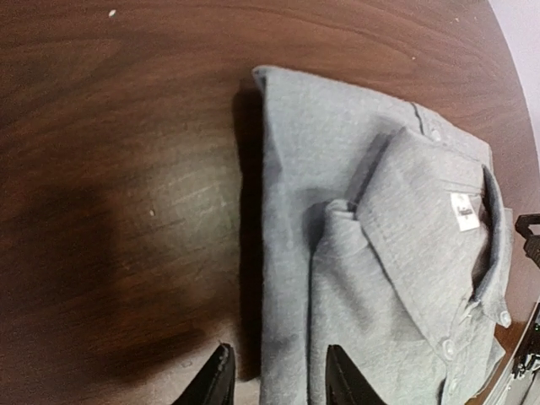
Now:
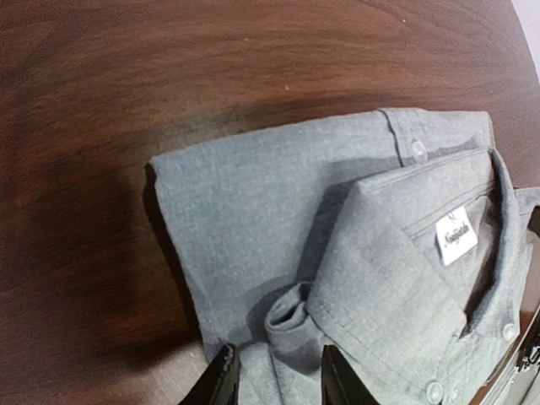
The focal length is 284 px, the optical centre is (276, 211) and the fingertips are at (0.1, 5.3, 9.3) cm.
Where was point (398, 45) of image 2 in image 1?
[410, 81]
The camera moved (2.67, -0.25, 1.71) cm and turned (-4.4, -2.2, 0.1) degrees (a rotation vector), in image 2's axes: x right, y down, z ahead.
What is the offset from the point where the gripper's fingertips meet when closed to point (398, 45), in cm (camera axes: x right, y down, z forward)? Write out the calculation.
Same point in image 1: (410, 81)
Lens distortion: noticeable, but triangulation still works here
Without the rotation = (410, 81) rotated by (4.4, 2.2, -0.1) degrees = (429, 50)
Disparity in x = 429 - 398 = 31 px
Pixels from centre = 429 - 276 = 153 px
Depth = (focal length · move right - pixels from centre · move ahead) / disparity = (284 · 2.67 - 153 · 1.71) / 31 = (758.28 - 261.63) / 31 = 496.65 / 31 = 16.0 cm
Right of the camera ≈ 8.3 cm
Down from the camera ≈ -11.4 cm
Offset = (right, down, depth) - fingertips = (8.3, -11.4, 16.0) - (0.1, 5.3, 9.3) = (8.2, -16.7, 6.7) cm
If I closed now, would that point be between the fingertips? no
